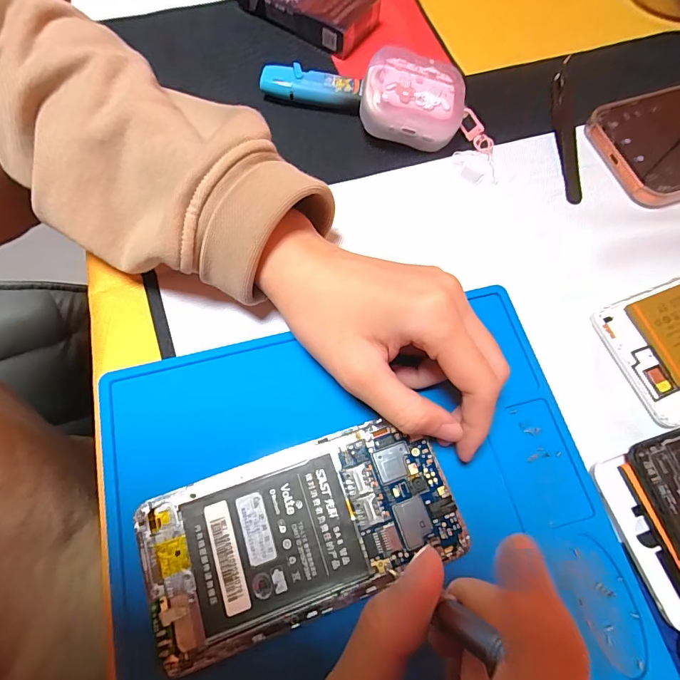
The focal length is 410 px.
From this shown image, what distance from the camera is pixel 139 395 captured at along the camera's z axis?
21.2cm

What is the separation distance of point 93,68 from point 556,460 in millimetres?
308

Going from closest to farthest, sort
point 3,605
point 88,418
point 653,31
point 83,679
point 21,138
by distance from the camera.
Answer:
point 21,138, point 3,605, point 83,679, point 653,31, point 88,418

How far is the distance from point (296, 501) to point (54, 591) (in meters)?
0.23

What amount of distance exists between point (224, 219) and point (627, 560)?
0.808 ft

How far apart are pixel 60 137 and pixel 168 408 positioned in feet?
0.47

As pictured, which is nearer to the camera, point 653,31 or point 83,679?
point 83,679

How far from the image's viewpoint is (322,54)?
1.014ft

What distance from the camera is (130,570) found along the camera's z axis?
7.19 inches

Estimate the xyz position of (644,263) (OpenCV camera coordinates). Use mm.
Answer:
(184, -46, 245)

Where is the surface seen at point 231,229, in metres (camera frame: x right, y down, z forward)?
(-0.050, -0.050, 0.185)

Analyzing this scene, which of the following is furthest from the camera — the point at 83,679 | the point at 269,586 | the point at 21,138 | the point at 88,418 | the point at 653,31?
the point at 88,418

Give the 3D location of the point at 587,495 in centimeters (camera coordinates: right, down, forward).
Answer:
(12.1, 7.6, 19.9)

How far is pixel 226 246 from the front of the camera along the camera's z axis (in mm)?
189

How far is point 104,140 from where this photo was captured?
0.656 ft

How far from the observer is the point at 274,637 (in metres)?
0.17

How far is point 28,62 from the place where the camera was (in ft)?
0.66

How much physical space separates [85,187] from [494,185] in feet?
0.79

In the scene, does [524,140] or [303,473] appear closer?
[303,473]

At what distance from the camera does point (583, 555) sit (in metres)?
0.19

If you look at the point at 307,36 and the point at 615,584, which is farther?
the point at 307,36

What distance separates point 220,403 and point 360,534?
96 millimetres

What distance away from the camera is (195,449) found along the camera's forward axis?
8.17 inches
